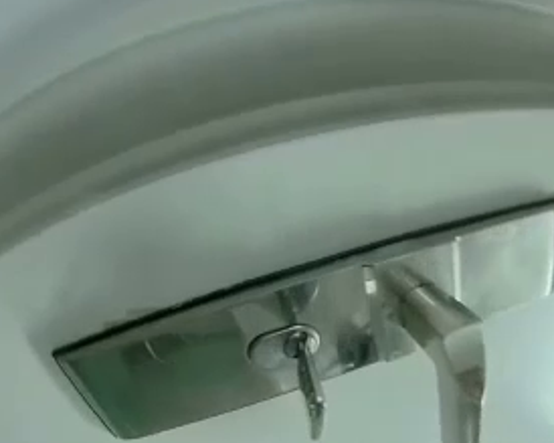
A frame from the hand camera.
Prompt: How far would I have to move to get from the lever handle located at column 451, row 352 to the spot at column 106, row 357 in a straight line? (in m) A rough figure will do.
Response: Approx. 0.18m.

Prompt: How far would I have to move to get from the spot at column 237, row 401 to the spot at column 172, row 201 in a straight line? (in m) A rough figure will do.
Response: Approx. 0.12m.

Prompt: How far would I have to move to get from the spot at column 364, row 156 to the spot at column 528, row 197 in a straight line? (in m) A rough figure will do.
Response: Approx. 0.11m.

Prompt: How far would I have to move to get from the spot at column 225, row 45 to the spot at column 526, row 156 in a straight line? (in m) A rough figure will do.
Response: Approx. 0.20m.

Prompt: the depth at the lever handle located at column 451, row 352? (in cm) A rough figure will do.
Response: Approx. 10cm.

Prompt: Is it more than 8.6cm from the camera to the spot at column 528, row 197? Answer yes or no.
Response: Yes.

